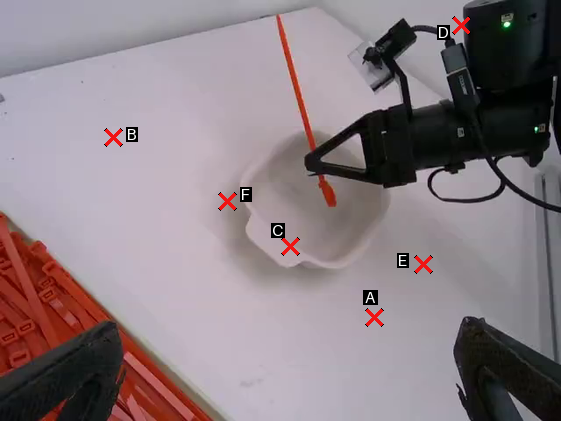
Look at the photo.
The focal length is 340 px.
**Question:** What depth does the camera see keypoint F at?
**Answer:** about 14.4 inches

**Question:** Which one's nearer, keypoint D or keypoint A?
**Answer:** keypoint A

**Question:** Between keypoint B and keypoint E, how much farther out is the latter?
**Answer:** about 3.1 inches

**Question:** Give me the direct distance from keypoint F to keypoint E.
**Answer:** about 10.2 inches

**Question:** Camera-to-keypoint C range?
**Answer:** about 12.3 inches

